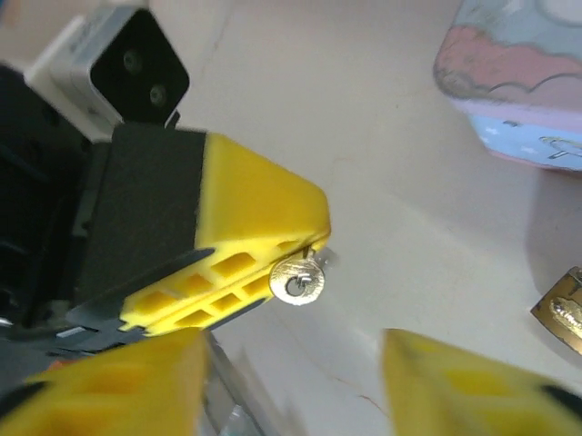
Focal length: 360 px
distance camera to the padlock at column 564, row 310 (cm) = 13.9
depth reading for the tin at column 518, row 64 (cm) = 11.2
nearer the camera, the small silvery key at column 299, row 279 or the point at column 57, row 32 = small silvery key at column 299, row 279
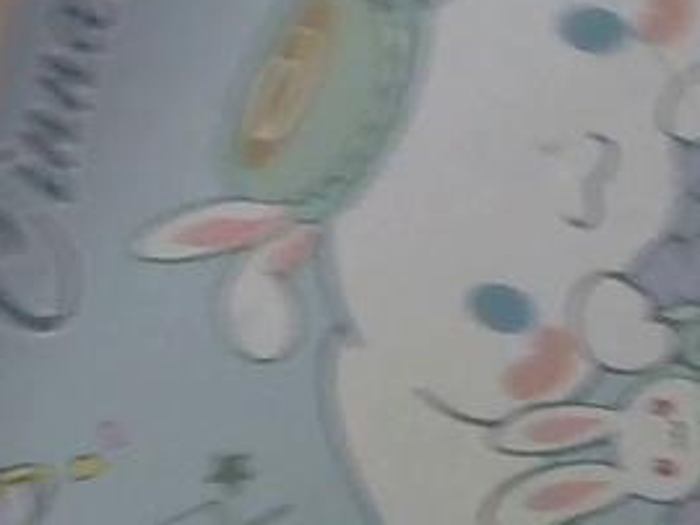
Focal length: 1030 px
distance camera to the pastel cartoon tin at column 435, row 172 (cm) = 15.0
depth reading for the point at column 664, row 398 (cm) = 13.5
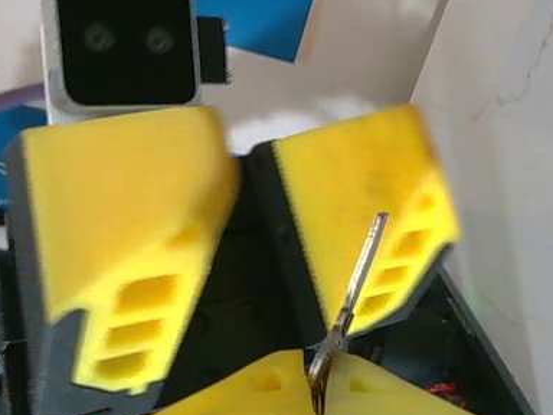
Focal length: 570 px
distance camera to the point at column 414, row 147 (cm) = 11.6
depth reading for the point at column 533, row 164 (cm) = 38.3
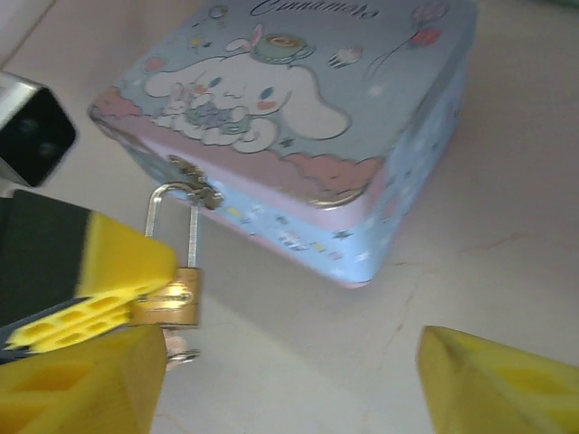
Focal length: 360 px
distance camera to the cartoon tin at column 298, row 117 (cm) = 15.2
depth reading for the padlock at column 175, row 303 (cm) = 15.2
